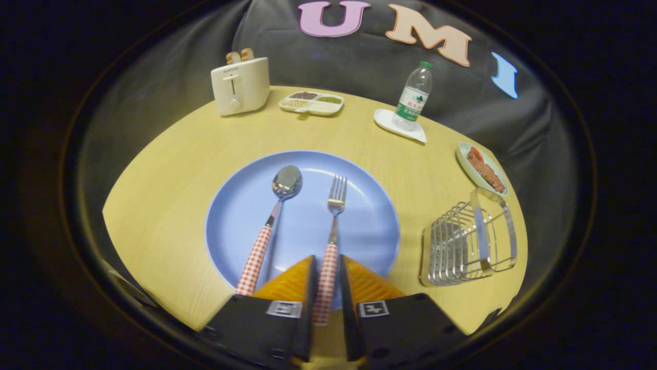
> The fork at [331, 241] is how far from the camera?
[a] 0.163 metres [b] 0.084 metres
[a] 0.163 metres
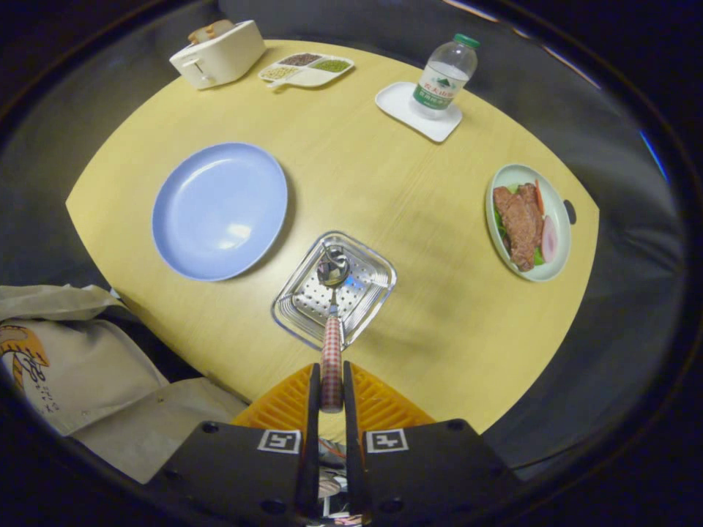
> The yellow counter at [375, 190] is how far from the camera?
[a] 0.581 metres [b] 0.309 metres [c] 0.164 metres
[b] 0.309 metres
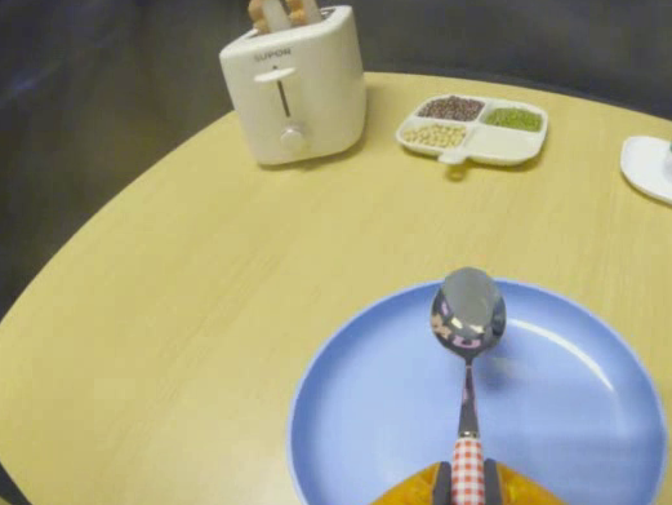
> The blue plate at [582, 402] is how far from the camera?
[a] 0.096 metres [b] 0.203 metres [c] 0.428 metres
[b] 0.203 metres
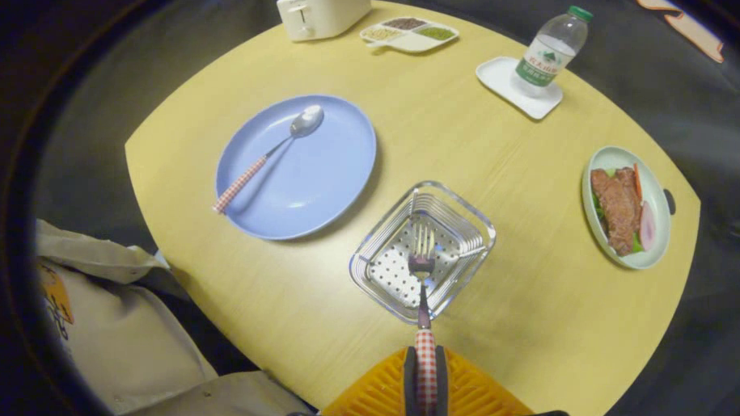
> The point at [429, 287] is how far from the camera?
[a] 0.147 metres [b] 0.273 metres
[b] 0.273 metres
